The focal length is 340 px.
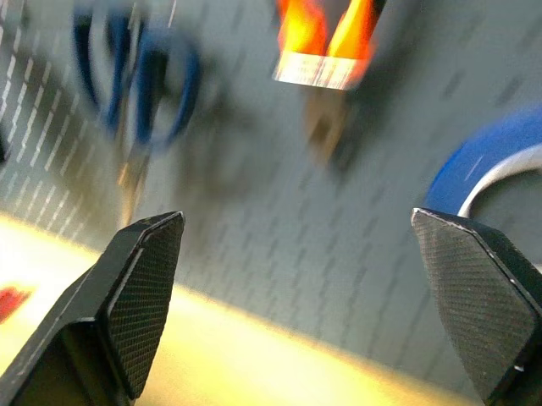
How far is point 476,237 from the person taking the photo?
0.247ft

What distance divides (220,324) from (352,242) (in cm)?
14.4

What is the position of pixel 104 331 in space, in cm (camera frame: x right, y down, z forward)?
(-2.9, 2.3, 5.9)

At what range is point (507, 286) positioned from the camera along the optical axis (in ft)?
0.211

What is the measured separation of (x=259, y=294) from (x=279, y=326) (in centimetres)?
3.1

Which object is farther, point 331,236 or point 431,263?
point 331,236

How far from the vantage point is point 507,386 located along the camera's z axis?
64mm

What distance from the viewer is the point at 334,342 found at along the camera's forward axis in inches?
11.56

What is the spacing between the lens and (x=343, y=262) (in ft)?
0.792

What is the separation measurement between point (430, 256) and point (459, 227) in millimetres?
16

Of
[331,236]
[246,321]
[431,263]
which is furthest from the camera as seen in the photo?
[246,321]

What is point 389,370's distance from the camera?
26.0cm

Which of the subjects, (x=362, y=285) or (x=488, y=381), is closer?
(x=488, y=381)

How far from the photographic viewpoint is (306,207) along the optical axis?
22.5 centimetres

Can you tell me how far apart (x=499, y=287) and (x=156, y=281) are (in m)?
0.074

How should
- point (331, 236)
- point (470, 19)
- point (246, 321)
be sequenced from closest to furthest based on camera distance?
point (470, 19)
point (331, 236)
point (246, 321)

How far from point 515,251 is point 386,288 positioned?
180 millimetres

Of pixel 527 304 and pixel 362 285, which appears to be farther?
pixel 362 285

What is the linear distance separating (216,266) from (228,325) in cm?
5.2

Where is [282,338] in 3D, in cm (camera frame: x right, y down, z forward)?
(1.3, 11.5, 28.1)

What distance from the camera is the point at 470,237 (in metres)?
0.076

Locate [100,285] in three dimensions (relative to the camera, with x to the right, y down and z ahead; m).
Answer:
(-0.032, 0.016, 0.063)

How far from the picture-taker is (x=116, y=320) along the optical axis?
2.42 inches
